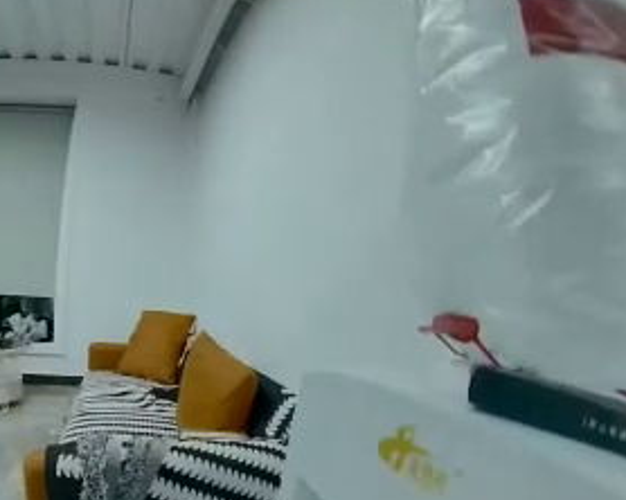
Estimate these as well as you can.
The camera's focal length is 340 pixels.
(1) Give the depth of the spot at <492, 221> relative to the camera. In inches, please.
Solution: ~9.4 inches
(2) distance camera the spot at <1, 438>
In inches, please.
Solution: ~46.3 inches
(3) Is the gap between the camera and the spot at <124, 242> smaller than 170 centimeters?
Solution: Nope
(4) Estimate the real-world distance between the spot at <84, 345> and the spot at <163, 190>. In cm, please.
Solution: ~146.5 centimeters
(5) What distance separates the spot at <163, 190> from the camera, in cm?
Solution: ~277.1 centimeters
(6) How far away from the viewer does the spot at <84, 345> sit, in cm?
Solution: ~228.1 centimeters
